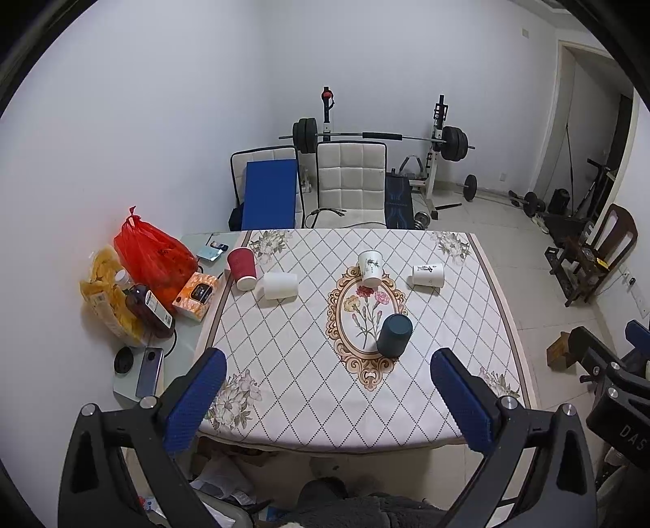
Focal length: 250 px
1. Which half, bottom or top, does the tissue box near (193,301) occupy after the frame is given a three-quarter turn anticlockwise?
top
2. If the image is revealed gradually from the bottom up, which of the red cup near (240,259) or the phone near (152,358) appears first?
the phone
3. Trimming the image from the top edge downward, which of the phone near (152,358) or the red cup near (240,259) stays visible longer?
the phone
